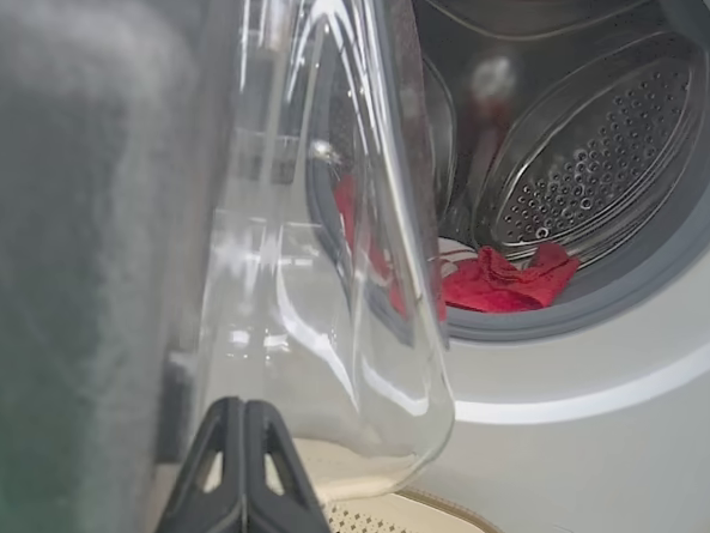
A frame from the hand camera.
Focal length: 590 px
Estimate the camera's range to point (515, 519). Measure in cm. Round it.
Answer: 56
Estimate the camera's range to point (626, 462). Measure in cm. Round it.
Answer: 52
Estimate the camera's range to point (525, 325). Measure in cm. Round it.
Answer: 50
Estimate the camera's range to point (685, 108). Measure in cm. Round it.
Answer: 44
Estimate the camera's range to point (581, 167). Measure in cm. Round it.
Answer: 74
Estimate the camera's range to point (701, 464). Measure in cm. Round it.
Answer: 51
